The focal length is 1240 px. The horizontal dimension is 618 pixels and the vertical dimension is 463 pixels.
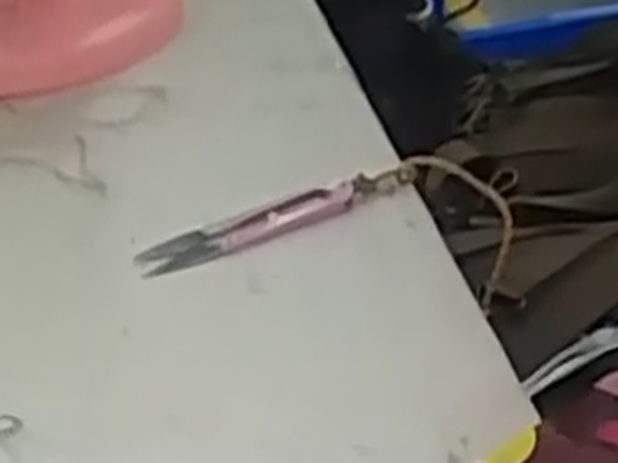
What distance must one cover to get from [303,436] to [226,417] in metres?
0.032

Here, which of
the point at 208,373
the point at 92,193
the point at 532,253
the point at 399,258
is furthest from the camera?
the point at 532,253

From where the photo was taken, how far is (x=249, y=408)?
464mm

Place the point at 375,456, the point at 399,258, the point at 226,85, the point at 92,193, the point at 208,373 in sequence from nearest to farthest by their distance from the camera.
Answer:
the point at 375,456 → the point at 208,373 → the point at 399,258 → the point at 92,193 → the point at 226,85

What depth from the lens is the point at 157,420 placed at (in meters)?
0.463

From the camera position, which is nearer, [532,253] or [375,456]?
[375,456]

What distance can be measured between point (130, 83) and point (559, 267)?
326mm

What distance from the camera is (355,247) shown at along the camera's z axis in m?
0.531

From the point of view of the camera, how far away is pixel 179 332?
0.498 meters

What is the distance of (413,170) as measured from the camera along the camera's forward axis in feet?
1.914

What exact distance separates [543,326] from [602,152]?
0.923ft

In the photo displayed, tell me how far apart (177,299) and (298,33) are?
24.5 cm

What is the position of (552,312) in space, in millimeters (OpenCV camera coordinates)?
(161, 54, 822)

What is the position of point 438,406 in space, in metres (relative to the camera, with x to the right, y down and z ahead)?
(0.047, 0.064, 0.450)

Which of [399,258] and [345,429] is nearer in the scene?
[345,429]

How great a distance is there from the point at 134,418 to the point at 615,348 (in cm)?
43.8

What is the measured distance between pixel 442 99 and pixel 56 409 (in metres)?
0.691

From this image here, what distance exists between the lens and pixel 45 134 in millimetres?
653

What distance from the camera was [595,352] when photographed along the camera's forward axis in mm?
801

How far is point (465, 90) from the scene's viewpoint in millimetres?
1088

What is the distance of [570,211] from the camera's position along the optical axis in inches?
36.30

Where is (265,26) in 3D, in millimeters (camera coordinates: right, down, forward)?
(-25, -118, 719)

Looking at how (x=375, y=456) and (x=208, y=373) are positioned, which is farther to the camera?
(x=208, y=373)
